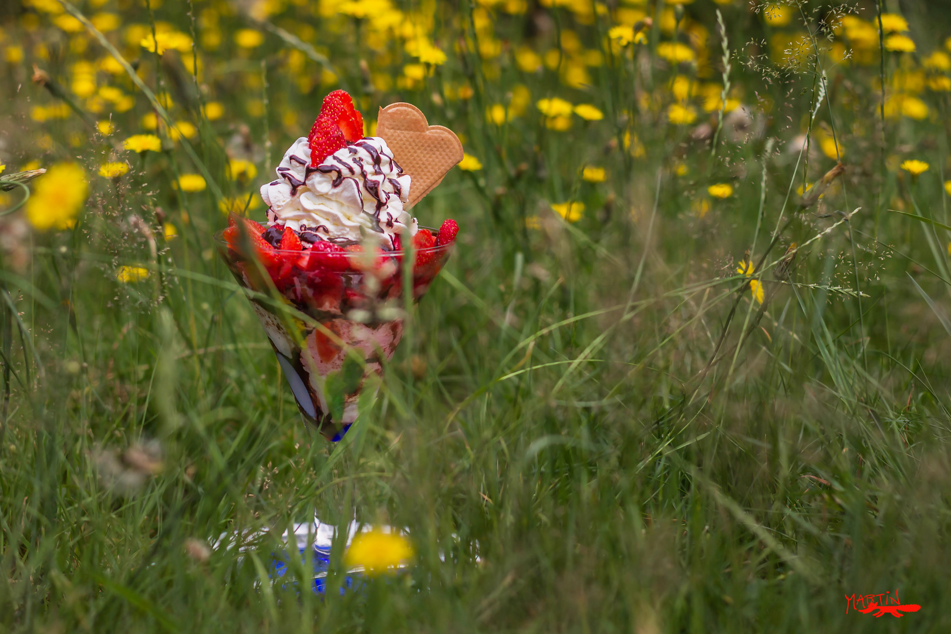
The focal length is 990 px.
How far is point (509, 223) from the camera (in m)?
0.719
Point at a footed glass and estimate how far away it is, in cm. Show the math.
Location: (335, 319)
Opposite edges: (316, 250), (352, 423)
Span in pixels = sqrt((352 - 316)^2 + (423 - 250)^2) = 177 px
Actual span: about 8.9 cm
Depth = focal length * actual span / span in pixels = 990 * 8.9 / 177 = 49.8 cm
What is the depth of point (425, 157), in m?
0.557
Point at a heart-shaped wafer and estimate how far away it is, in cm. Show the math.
Location: (418, 147)
Opposite edges: (390, 104), (440, 182)
Span in pixels = sqrt((440 - 390)^2 + (182 - 104)^2) = 93 px
Actual span: about 5.2 cm
Depth = focal length * actual span / span in pixels = 990 * 5.2 / 93 = 55.4 cm
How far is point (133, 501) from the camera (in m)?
0.524
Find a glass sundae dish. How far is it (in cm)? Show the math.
Location: (341, 250)
Opposite edges: (304, 418), (381, 110)
Span in pixels = sqrt((381 - 304)^2 + (418 - 110)^2) = 317 px
Actual span: about 16.3 cm
Depth = focal length * actual span / span in pixels = 990 * 16.3 / 317 = 50.9 cm
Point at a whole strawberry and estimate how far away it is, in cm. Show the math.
Location: (334, 127)
Opposite edges: (313, 165), (349, 95)
Span in pixels = sqrt((349 - 313)^2 + (165 - 95)^2) = 79 px
Actual span: about 4.2 cm
Depth = focal length * actual span / span in pixels = 990 * 4.2 / 79 = 52.6 cm
